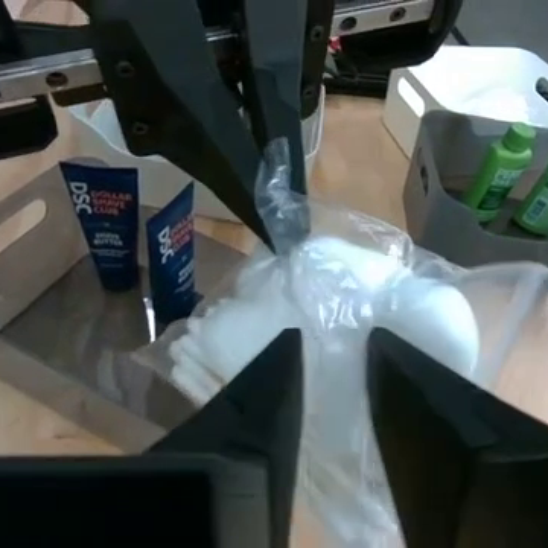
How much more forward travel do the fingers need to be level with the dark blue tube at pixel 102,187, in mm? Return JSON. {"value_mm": 203}
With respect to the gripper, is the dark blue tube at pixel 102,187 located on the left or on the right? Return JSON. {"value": "left"}
